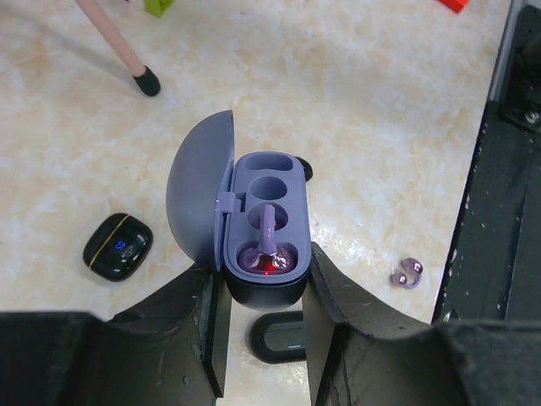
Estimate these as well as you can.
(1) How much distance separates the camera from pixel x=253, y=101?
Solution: 38 cm
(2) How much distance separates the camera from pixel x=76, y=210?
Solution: 31 cm
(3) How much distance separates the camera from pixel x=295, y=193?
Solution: 13 cm
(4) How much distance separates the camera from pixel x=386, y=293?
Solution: 34 cm
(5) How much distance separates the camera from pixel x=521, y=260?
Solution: 37 cm
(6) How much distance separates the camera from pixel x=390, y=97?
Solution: 41 cm
